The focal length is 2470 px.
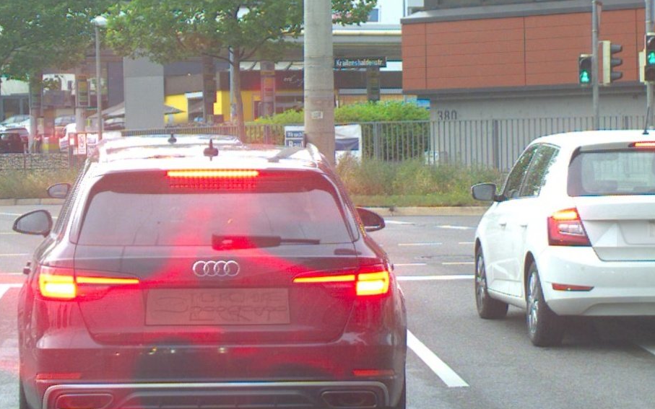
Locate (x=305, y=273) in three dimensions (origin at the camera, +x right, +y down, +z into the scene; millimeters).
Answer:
(-94, 299, 10711)

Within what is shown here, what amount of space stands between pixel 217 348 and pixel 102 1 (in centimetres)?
5212

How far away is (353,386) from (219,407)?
583 millimetres

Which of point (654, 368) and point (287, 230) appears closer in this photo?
point (287, 230)

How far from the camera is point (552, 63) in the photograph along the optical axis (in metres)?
65.3

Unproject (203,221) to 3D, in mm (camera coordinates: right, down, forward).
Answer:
(-538, 72, 10699)

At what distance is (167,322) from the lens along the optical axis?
35.0ft

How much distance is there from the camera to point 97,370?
34.9 ft

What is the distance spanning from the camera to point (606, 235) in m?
16.2

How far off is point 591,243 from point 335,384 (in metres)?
5.92

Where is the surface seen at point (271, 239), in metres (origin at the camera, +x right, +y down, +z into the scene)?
(-0.24, 0.15, 10.59)

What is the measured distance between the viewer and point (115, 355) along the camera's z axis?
1061 cm

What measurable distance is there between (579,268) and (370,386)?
18.8ft

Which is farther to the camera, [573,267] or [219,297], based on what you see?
[573,267]

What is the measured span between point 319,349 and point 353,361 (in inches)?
6.2

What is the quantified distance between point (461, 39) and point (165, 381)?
57.1 metres

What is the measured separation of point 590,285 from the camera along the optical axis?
16.2 meters

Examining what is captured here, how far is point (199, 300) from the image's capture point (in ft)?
34.9

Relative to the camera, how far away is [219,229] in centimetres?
1059

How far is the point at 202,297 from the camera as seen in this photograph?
1063 cm
